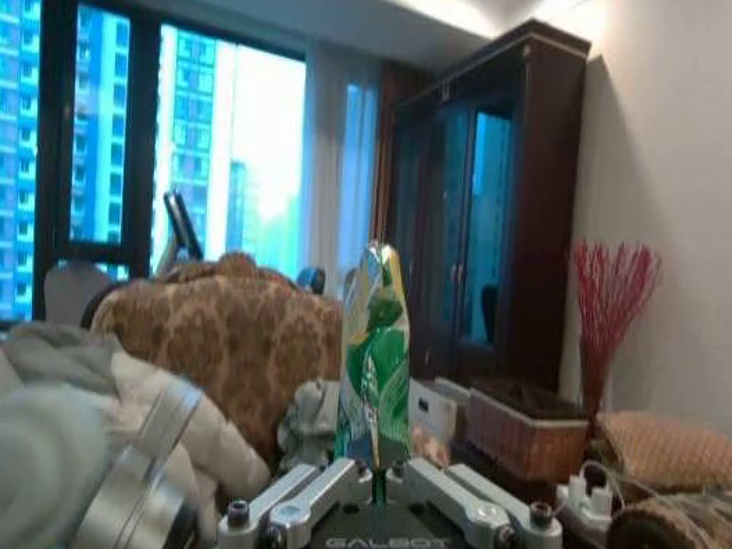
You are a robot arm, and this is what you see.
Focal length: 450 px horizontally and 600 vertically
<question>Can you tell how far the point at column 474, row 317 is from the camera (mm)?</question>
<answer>approx. 2684 mm</answer>
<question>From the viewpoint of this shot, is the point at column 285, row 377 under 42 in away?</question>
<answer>no</answer>
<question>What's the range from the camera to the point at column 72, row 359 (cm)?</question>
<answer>approx. 119.5 cm</answer>
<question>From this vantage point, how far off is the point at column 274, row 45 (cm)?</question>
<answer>approx. 374.7 cm</answer>
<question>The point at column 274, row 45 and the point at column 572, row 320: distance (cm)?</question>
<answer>approx. 277.5 cm</answer>
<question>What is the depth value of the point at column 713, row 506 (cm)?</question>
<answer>approx. 122.2 cm</answer>
